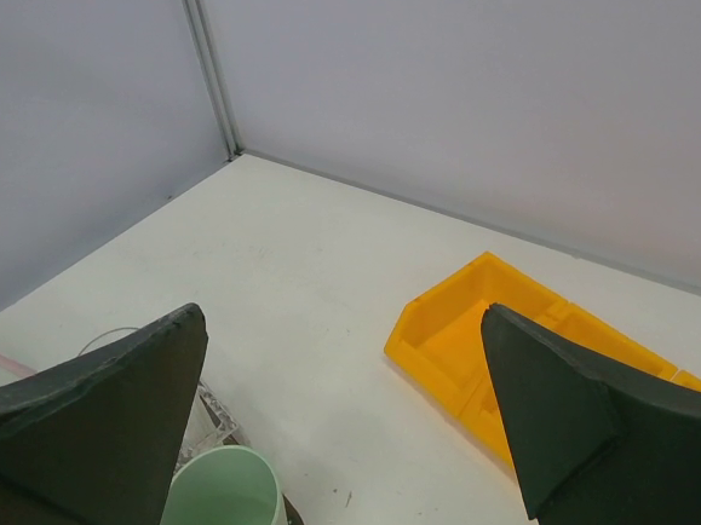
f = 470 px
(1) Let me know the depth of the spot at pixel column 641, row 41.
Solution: Depth: 20.4 inches.
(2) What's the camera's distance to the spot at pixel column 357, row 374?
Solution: Somewhere near 22.7 inches.
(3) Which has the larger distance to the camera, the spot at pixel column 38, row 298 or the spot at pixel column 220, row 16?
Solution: The spot at pixel column 220, row 16 is the more distant one.
